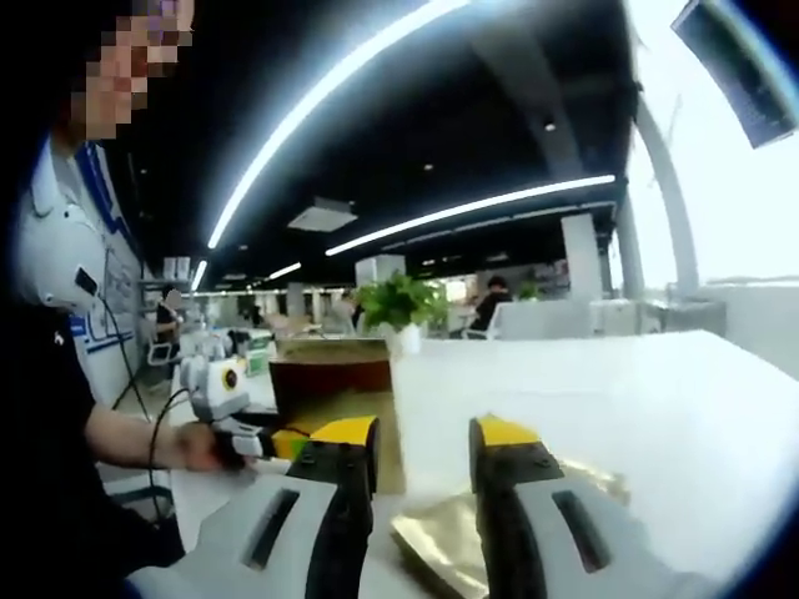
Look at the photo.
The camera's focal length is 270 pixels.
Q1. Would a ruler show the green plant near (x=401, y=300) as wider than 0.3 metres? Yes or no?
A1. No

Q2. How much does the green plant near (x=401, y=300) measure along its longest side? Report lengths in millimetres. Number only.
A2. 291

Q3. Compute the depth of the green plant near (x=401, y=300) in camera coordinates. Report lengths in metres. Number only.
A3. 0.970

